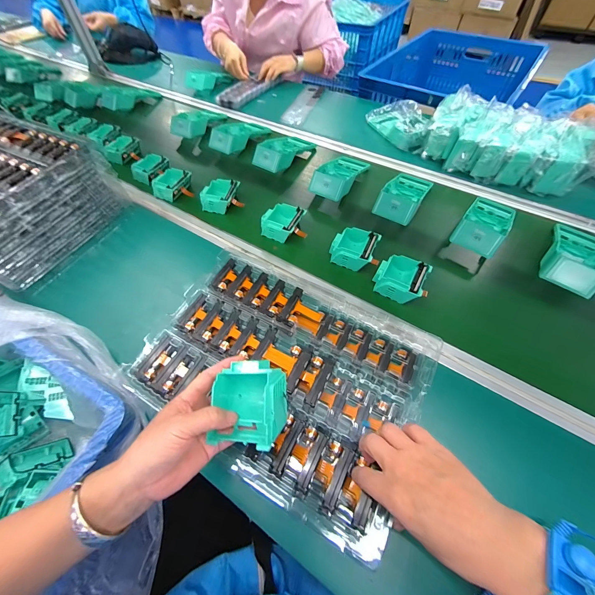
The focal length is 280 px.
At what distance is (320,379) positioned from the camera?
376 millimetres

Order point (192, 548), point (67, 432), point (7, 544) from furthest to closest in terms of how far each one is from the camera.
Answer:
point (192, 548)
point (67, 432)
point (7, 544)

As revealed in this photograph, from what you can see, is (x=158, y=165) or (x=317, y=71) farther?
(x=317, y=71)

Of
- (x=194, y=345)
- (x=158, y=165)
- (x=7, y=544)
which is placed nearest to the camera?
(x=7, y=544)

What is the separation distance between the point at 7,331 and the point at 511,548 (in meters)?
0.611

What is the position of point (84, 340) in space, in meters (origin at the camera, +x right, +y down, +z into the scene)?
(-0.323, 0.064, 0.415)

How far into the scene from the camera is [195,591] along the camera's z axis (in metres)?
0.365

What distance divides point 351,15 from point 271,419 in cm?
230.9

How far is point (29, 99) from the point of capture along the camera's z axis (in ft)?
3.028

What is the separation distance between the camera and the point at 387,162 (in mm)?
740

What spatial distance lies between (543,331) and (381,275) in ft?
1.561

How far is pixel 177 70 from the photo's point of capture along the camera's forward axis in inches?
44.68

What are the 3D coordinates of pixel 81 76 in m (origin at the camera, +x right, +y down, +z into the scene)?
(-0.996, -1.021, 1.225)

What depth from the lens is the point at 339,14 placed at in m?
1.634

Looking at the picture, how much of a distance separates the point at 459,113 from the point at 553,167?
0.804 feet

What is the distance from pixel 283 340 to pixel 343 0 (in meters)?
2.319

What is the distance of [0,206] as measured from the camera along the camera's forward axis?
0.432 meters

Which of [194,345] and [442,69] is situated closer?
[194,345]

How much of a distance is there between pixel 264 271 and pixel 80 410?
1.061 ft

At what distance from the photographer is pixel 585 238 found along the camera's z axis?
57.2 cm

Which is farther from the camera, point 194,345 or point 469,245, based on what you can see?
point 469,245

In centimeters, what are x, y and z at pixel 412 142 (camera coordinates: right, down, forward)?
(30.4, -41.3, 73.5)

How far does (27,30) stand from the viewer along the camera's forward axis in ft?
5.105
